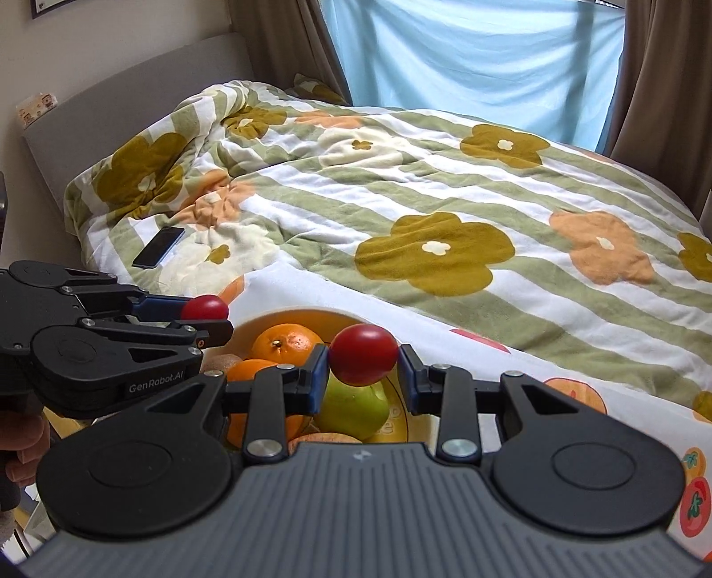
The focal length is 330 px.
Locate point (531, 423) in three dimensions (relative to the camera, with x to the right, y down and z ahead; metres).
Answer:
(0.038, 0.033, 0.060)

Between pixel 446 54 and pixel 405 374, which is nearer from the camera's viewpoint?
pixel 405 374

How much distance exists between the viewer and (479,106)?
1.239m

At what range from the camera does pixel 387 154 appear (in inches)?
35.43

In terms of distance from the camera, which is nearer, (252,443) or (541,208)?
(252,443)

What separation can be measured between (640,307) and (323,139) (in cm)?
94.9

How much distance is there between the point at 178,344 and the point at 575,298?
2.000 feet

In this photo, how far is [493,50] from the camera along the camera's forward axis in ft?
3.434

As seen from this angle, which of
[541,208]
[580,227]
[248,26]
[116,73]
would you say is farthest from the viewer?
[248,26]

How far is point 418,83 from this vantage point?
4.236 feet

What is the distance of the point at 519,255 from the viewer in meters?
0.595

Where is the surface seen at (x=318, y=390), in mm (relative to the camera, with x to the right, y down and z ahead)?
(-14, 40, 109)

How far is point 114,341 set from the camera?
114 mm

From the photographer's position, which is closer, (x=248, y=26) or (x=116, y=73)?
(x=116, y=73)

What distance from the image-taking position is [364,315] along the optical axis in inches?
12.42

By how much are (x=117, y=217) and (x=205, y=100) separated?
0.417 meters

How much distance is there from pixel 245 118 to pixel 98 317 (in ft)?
3.641

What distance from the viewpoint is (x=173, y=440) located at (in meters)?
0.053

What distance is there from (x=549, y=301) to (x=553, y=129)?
1049 mm

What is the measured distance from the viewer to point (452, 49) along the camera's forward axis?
1.120 meters

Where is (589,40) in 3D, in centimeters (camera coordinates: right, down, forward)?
(90.0, -91.1, 80.8)

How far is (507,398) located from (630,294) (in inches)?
26.59

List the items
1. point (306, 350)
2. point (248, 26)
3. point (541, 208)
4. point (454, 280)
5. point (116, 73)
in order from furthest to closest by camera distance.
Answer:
point (248, 26)
point (116, 73)
point (541, 208)
point (454, 280)
point (306, 350)
